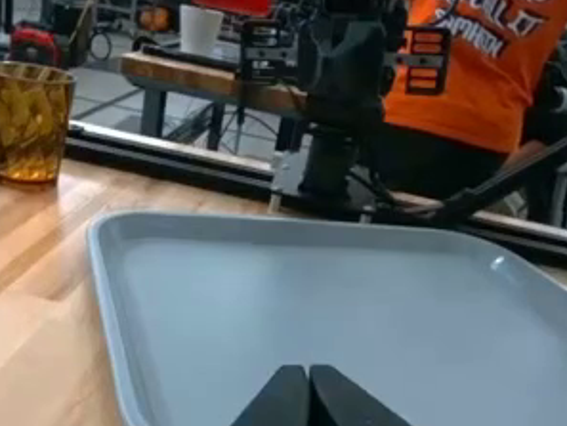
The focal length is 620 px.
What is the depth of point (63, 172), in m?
0.72
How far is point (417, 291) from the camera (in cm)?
59.6
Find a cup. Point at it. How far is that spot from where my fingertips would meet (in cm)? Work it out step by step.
Where the fingertips would meet: pixel (313, 395), depth ≈ 11.0 cm
Cup: pixel (29, 90), depth ≈ 61.6 cm
Forward = object depth - fingertip depth = 61.6 - 11.0 = 50.6 cm
Right of the fingertips ≈ -23.7 cm
Down from the fingertips ≈ -21.6 cm
Straight-line distance = √(forward² + right² + down²) = √(50.6² + (-23.7)² + (-21.6)²) = 59.9 cm
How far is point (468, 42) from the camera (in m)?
1.25
